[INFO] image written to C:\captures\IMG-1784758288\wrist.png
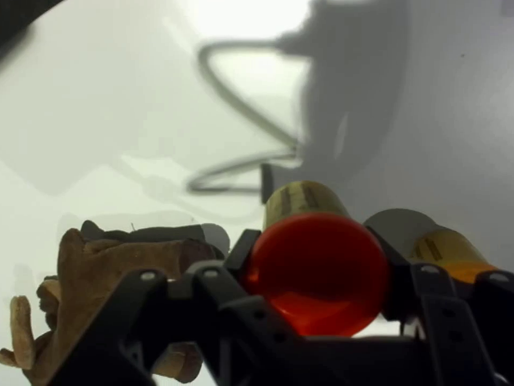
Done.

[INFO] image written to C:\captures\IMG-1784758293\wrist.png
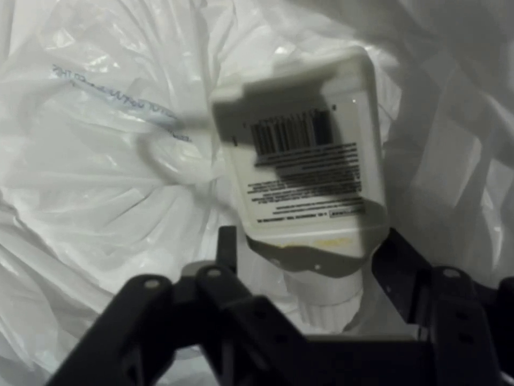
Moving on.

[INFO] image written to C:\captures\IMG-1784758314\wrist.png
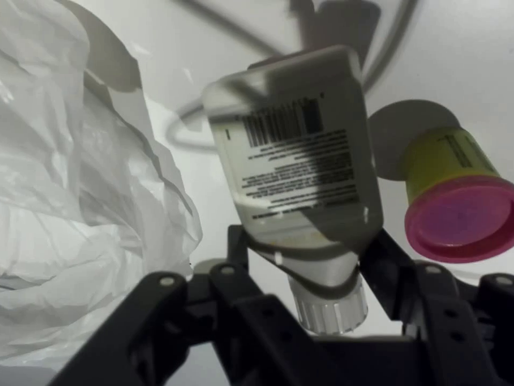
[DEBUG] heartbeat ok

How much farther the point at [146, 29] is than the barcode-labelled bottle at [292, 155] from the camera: 1.7 inches.
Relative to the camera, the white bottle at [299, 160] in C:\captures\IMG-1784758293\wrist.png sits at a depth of 5.2 inches.
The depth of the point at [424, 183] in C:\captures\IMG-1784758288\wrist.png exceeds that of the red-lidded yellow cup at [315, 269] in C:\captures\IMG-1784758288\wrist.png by 4.4 inches.
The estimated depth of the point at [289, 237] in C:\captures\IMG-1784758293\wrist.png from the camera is 5.8 inches.
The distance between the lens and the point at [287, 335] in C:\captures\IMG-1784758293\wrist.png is 3.5 inches.
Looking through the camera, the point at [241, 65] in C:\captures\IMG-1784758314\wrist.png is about 8.0 inches away.
